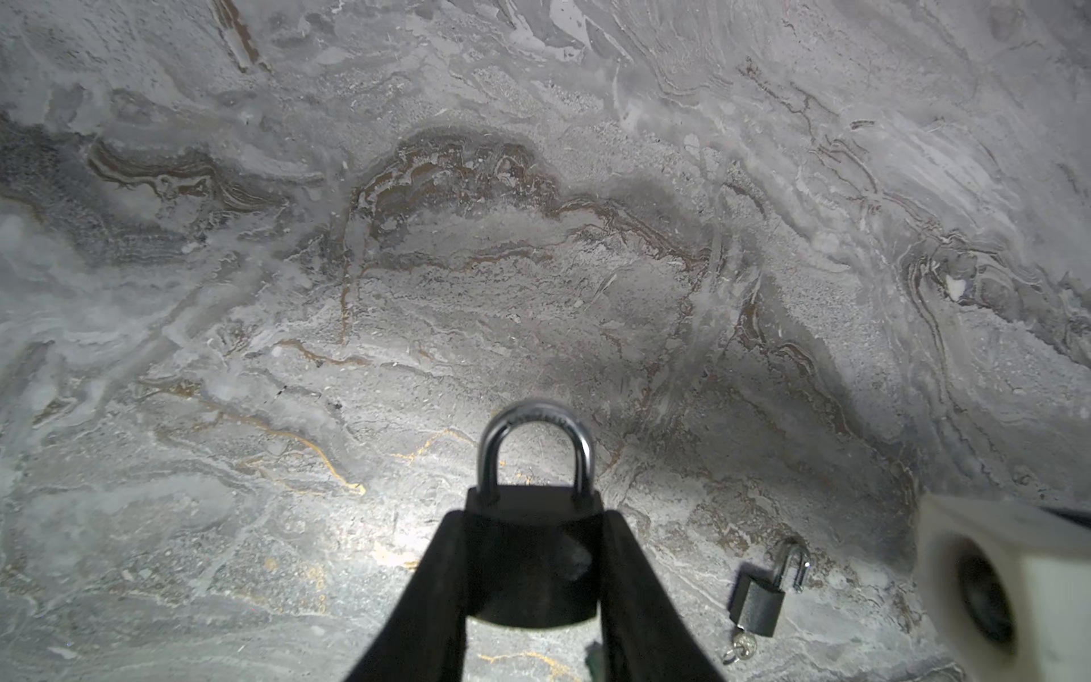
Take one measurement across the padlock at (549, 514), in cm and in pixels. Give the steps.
Real size ≈ 3.0 cm
Edges: (465, 514), (602, 514)
Size in the image = 602 − 465 = 137 px
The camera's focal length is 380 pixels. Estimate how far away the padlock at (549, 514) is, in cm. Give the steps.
Depth = focal length × real size ÷ size in the image = 380 × 3.0 ÷ 137 = 8.3 cm
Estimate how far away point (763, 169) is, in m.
0.269
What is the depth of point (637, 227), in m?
0.246
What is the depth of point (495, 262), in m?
0.226
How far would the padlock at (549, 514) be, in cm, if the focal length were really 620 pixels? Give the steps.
Depth = focal length × real size ÷ size in the image = 620 × 3.0 ÷ 137 = 13.6 cm
